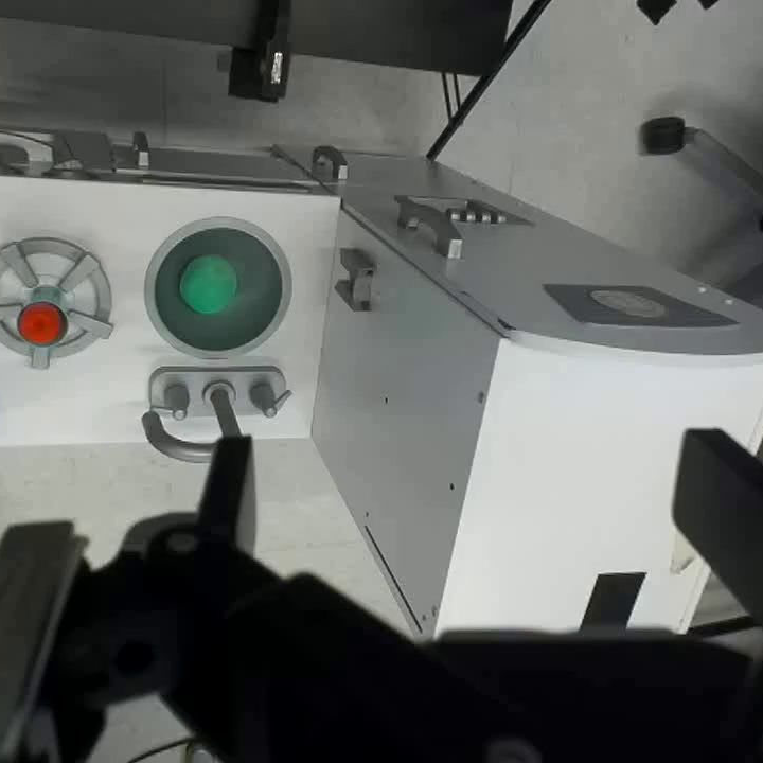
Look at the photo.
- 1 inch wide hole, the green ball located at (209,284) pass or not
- Nope
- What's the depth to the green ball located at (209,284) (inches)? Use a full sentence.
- Along the camera's viewing axis, the green ball located at (209,284) is 33.9 inches out.
